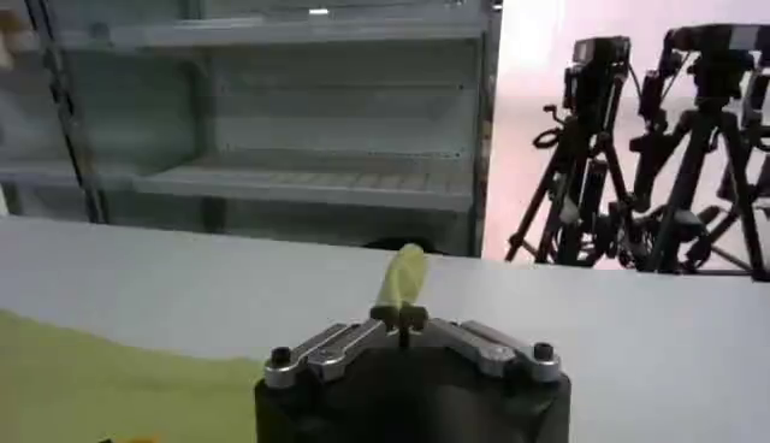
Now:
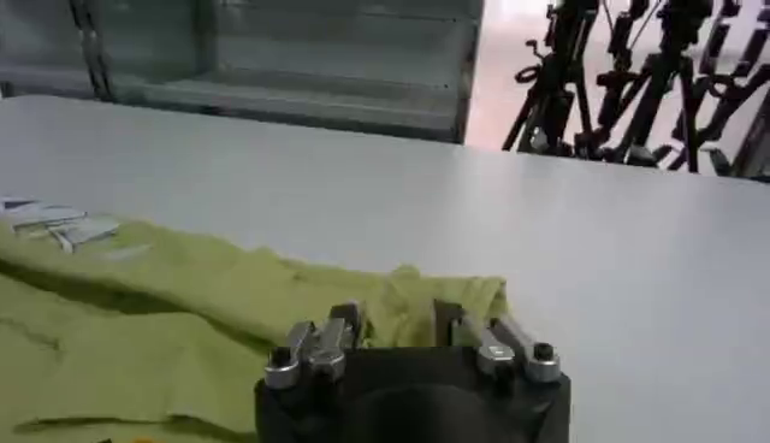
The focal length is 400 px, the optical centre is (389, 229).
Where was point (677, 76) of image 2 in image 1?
[721, 134]
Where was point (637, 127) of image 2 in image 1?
[680, 191]
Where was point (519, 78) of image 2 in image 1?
[537, 143]
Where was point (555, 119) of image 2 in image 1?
[586, 190]
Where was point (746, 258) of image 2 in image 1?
out of view
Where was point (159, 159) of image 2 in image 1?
[102, 321]
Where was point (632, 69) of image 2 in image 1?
[668, 130]
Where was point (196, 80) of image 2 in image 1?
[193, 165]
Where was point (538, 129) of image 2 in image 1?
[566, 199]
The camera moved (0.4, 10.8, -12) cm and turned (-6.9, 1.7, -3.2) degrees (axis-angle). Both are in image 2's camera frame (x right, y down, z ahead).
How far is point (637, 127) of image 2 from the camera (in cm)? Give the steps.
Same point in image 1: (680, 191)
Lens distortion: small
Corrected for the turn = (680, 191) rotated by (6.9, -1.7, 3.2) degrees = (670, 159)
Disparity in x = 670 - 637 = 33 px
Pixels from centre = 670 - 389 = 281 px
Depth = (focal length · move right - pixels from centre · move ahead) / disparity = (400 · 0.4 - 281 · (-12)) / 33 = (160 - (-3372)) / 33 = 3532 / 33 = 107.0 cm
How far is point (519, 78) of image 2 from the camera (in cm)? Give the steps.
Same point in image 1: (537, 143)
Lens distortion: small
Corrected for the turn = (537, 143) rotated by (6.9, -1.7, 3.2) degrees = (534, 101)
Disparity in y = 101 - 78 = 23 px
Pixels from centre = 101 - 229 = -128 px
Depth = (focal length · move down - pixels from centre · move ahead) / disparity = (400 · 10.8 - (-128) · (-12)) / 23 = (4320 - 1536) / 23 = 2784 / 23 = 121.0 cm
